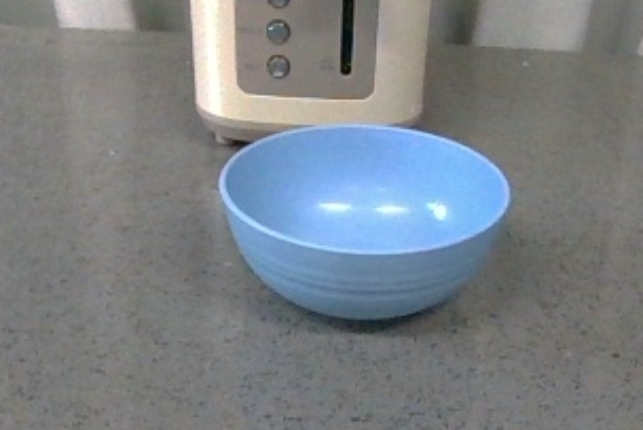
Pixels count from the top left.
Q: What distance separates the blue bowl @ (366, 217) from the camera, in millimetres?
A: 454 mm
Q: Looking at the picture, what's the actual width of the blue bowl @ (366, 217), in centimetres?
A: 11.7 cm
